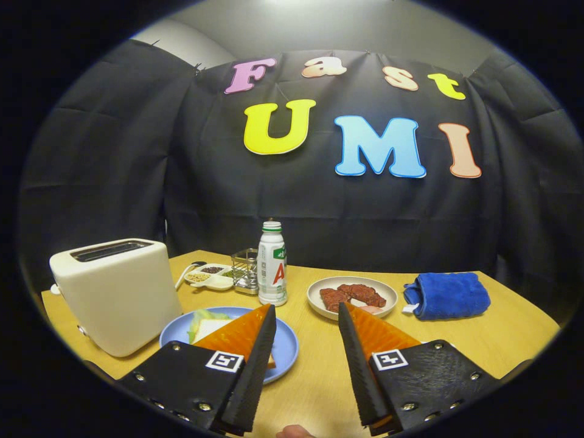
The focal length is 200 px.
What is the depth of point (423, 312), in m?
0.305
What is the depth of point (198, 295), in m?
0.410
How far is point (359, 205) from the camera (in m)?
0.714
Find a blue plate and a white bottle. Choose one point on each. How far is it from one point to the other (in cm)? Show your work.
Blue plate: pixel (175, 330), depth ≈ 20.3 cm
White bottle: pixel (272, 257), depth ≈ 39.3 cm
Difference across the image ≈ 17.7 cm
Depth difference = 39.3 - 20.3 = 19.0 cm
Total distance = √(difference across the image² + depth difference²) = √(17.7² + 19.0²) = 26.0 cm
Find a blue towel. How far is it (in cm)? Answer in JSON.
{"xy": [451, 294], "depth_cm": 30.7}
